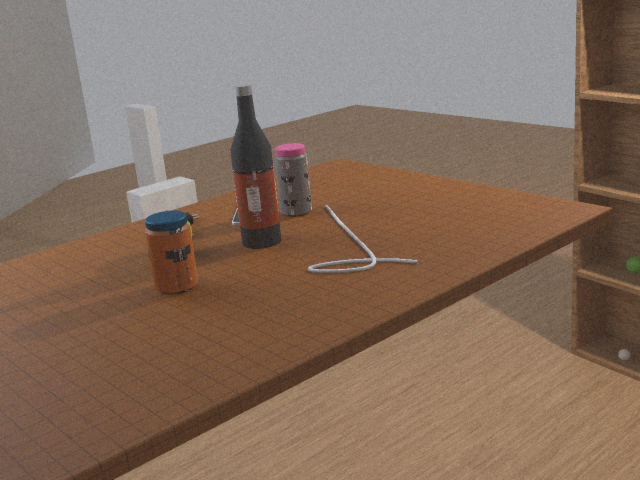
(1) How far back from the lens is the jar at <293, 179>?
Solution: about 1.67 m
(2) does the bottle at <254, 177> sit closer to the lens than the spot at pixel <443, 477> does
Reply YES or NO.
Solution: YES
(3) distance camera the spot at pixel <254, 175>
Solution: about 1.50 m
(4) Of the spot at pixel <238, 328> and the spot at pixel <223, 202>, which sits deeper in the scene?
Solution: the spot at pixel <223, 202>
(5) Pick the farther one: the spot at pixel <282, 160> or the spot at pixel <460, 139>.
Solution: the spot at pixel <460, 139>
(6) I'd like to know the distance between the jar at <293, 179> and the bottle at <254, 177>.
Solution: about 0.19 m
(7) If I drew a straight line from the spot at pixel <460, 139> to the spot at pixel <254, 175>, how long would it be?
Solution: about 4.86 m
